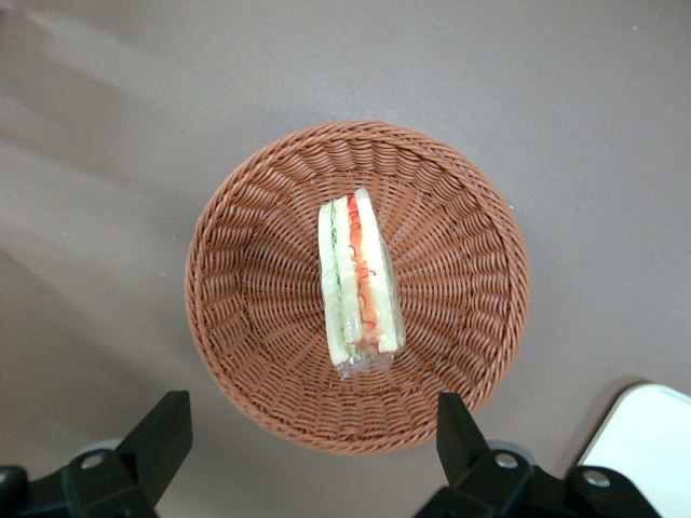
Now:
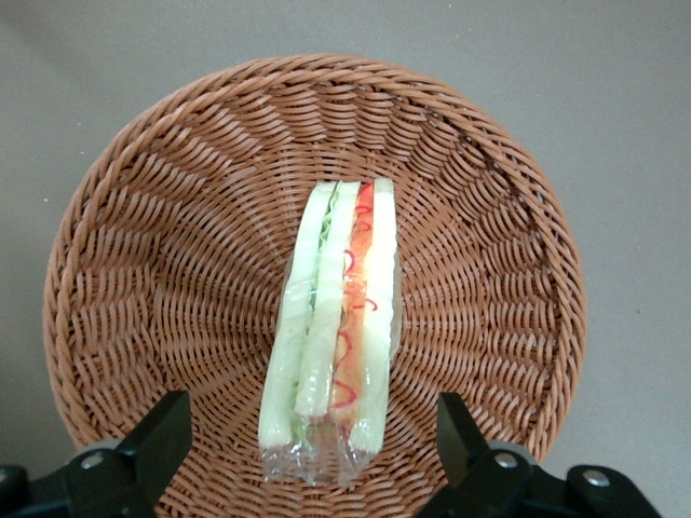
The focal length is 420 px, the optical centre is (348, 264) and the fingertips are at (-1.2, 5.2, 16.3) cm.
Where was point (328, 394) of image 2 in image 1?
[359, 328]
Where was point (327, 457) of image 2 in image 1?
[369, 359]
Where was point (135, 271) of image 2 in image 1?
[233, 277]
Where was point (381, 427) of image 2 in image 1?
[393, 337]
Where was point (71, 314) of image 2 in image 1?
[203, 310]
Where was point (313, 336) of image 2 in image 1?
[343, 301]
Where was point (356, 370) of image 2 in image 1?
[371, 311]
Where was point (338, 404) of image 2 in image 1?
[366, 331]
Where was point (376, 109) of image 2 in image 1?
[358, 147]
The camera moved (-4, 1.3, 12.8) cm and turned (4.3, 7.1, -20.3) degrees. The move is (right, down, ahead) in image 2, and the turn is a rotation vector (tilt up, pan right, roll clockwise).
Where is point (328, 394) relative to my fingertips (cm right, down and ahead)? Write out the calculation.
Same point in image 1: (359, 328)
Lens distortion: small
Without the rotation = (359, 328) rotated by (-4.3, -7.1, 20.3) degrees = (279, 351)
Disparity in x = 279 - 328 = -49 px
Pixels from centre = 279 - 348 = -69 px
Depth = (focal length * move right - pixels from centre * move ahead) / disparity = (420 * (-4) - (-69) * 12.8) / (-49) = (-1680 - (-883.2)) / (-49) = -796.8 / (-49) = 16.3 cm
Right of the camera = (x - centre x) * depth / focal length = (328 - 348) * 16.3 / 420 = -0.8 cm
Down from the camera = (y - centre y) * depth / focal length = (394 - 264) * 16.3 / 420 = 5.0 cm
Offset = (right, down, depth) - fingertips = (-0.8, 5.0, 16.3) - (-1.2, 5.2, 16.3) = (0.4, -0.2, 0.0) cm
Is that point where the fingertips would close? yes
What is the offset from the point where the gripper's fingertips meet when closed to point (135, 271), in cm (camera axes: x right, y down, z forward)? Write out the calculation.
Same point in image 1: (233, 277)
Lens distortion: too large to triangulate
Depth by eye: about 25.3 cm
Right of the camera = (x - centre x) * depth / focal length = (135 - 348) * 25.3 / 420 = -12.8 cm
Down from the camera = (y - centre y) * depth / focal length = (271 - 264) * 25.3 / 420 = 0.4 cm
Offset = (right, down, depth) - fingertips = (-12.8, 0.4, 25.3) - (-1.2, 5.2, 16.3) = (-11.6, -4.8, 9.0) cm
Is that point where the fingertips would close? no
